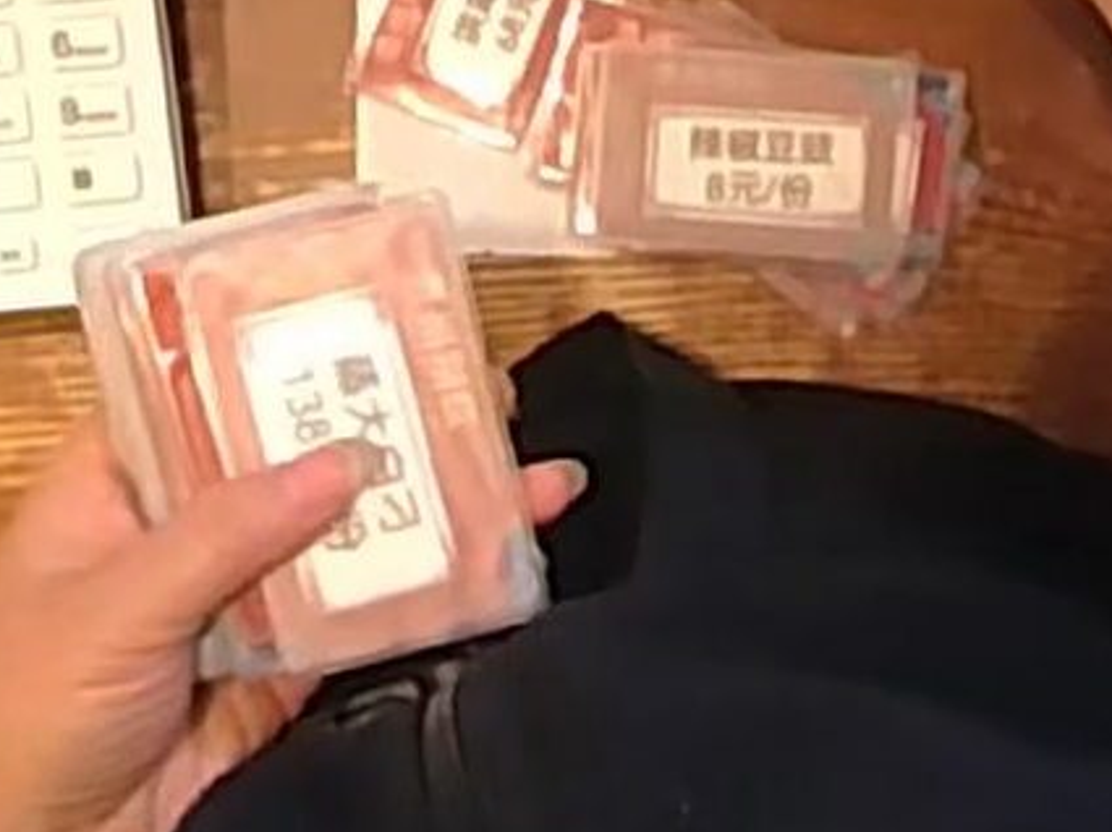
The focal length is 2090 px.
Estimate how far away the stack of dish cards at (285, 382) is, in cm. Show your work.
Edges: (250, 208), (368, 664)
Actual size ≈ 9.9 cm
Size in pixels = √((368 - 250)² + (664 - 208)²) = 471 px
Distance from the camera = focal length × actual size / size in pixels = 2090 × 9.9 / 471 = 43.9 cm
